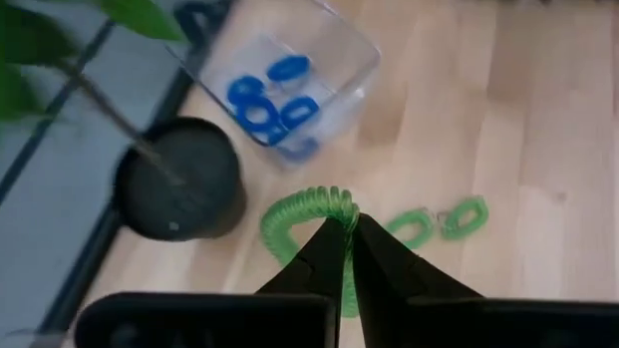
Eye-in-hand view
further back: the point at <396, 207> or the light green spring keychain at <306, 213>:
point at <396, 207>
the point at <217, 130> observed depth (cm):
32.4
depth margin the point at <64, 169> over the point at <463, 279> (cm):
111.1
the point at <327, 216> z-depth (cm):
10.4
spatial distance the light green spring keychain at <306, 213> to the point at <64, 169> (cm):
174.5
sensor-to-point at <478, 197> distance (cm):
37.4
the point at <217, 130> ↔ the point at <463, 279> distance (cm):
30.2
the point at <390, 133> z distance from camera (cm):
41.4
